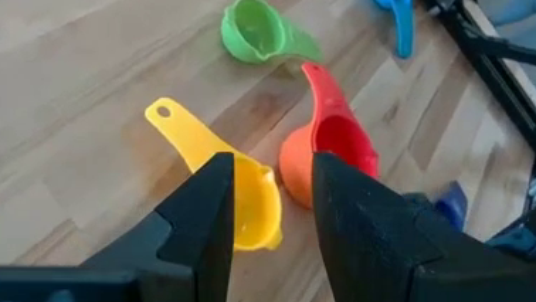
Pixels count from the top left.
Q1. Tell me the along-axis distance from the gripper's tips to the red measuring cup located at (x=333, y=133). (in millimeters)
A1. 280 millimeters

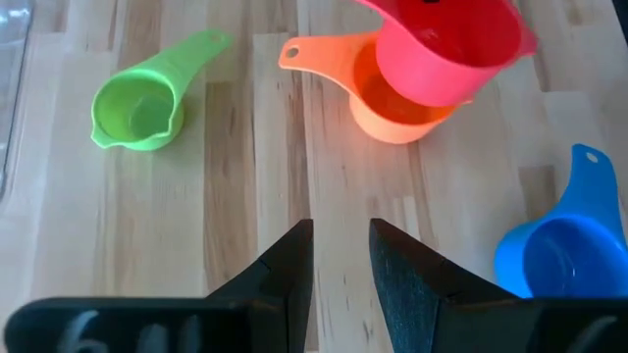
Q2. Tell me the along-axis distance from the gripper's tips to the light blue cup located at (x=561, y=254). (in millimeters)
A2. 117 millimeters

